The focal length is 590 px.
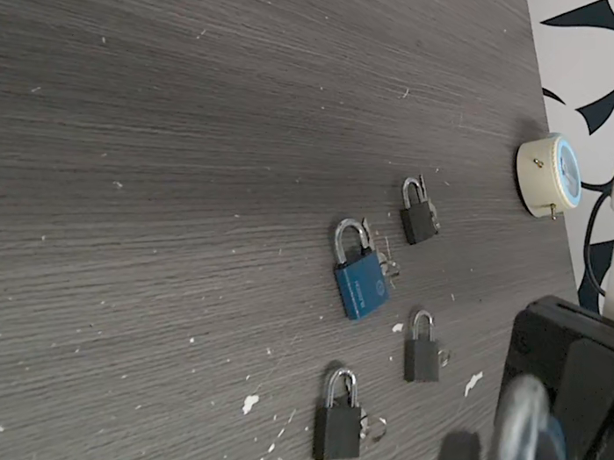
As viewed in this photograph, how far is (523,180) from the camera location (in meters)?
0.638

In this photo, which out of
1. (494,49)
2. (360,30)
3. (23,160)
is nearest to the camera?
(23,160)

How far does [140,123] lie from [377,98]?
0.676ft

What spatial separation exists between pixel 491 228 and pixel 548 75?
34.6 centimetres

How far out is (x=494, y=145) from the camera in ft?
2.058

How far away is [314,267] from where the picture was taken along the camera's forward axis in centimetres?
41.8

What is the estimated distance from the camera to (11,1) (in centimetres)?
31.3

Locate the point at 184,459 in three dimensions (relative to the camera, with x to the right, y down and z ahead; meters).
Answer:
(-0.052, 0.102, 0.343)

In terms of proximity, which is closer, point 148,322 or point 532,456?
point 532,456

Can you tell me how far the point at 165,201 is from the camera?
0.352 m

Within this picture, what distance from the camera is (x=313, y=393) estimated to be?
40.3cm

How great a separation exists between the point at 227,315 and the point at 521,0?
61.0cm

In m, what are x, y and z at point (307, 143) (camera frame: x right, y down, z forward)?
(0.004, -0.058, 0.428)

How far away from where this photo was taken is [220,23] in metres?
0.390

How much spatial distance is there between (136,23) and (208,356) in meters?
0.173

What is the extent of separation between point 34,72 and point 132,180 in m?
0.063

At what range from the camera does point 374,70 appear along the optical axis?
1.620 ft

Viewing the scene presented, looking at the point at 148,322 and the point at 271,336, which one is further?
the point at 271,336

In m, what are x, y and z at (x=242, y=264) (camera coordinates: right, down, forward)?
(-0.032, 0.016, 0.379)

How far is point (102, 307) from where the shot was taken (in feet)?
1.064

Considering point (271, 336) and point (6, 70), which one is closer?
point (6, 70)

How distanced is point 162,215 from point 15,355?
84 mm

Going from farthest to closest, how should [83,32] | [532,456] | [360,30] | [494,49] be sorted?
[494,49]
[360,30]
[83,32]
[532,456]
